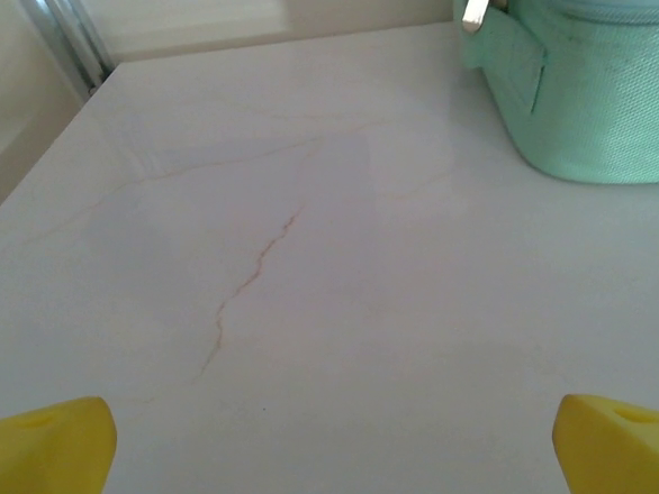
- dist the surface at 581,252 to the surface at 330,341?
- 115 mm
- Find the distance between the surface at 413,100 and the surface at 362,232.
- 122 mm
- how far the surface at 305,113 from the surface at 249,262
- 133 mm
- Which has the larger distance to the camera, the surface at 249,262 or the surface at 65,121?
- the surface at 65,121
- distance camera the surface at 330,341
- 180 mm
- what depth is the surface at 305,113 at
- 303 mm
